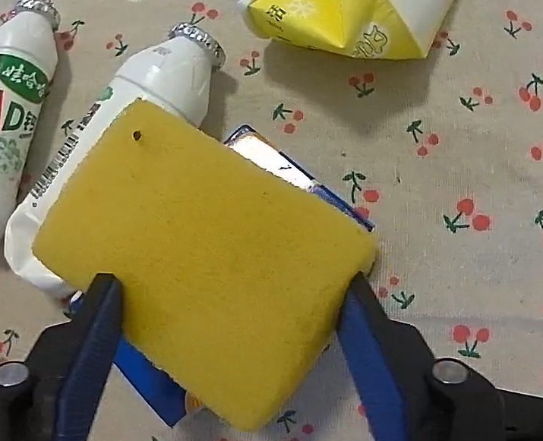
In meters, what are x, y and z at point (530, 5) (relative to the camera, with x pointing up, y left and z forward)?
(0.096, -0.126, 0.181)

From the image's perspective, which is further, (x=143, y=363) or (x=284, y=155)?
(x=284, y=155)

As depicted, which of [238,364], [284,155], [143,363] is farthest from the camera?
[284,155]

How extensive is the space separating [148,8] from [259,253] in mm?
157

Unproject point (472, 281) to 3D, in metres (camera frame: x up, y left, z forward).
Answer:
(-0.024, -0.073, 0.158)

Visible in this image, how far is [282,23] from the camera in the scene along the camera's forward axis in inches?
5.91

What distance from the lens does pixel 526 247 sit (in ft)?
0.518

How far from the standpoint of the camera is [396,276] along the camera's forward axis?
16.2 centimetres

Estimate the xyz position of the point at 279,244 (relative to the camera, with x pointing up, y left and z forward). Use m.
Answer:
(-0.006, -0.002, 0.109)

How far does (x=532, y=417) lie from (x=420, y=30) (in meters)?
0.132

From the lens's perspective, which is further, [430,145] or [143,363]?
[430,145]

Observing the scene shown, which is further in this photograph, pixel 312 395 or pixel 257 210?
pixel 312 395

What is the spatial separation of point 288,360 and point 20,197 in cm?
15.1

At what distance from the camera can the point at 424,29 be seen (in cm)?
15.5

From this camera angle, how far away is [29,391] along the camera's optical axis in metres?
0.069

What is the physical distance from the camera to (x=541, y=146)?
166 mm

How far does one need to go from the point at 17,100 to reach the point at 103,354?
135 mm

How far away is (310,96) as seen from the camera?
0.599ft

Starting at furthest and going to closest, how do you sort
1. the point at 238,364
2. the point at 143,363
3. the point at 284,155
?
the point at 284,155
the point at 143,363
the point at 238,364

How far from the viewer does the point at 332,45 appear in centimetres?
14.2

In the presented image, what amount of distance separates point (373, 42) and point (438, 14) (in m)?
0.045

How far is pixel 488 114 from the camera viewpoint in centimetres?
17.1
